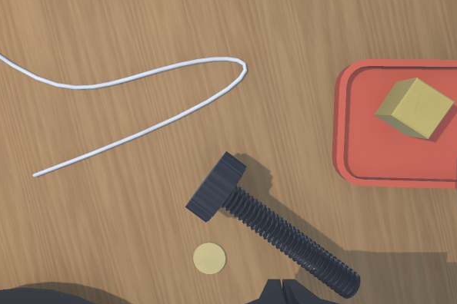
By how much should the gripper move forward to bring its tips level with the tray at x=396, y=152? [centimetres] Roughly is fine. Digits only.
9
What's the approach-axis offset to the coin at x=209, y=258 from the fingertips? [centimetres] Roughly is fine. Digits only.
9
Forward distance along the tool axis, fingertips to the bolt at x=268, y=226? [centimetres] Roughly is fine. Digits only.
6
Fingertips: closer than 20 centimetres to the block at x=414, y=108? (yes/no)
Yes
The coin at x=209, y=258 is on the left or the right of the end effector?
left
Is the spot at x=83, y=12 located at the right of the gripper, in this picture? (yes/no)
No
